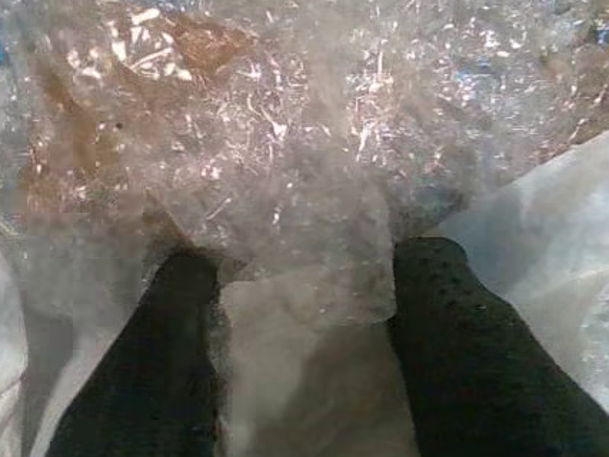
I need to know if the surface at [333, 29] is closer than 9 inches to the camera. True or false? true
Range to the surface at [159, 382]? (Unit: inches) around 2.6 inches
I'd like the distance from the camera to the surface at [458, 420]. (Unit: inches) around 2.7 inches
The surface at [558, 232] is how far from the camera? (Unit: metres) around 0.093 metres
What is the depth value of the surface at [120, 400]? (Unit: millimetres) around 62 millimetres
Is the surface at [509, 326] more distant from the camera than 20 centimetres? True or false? false
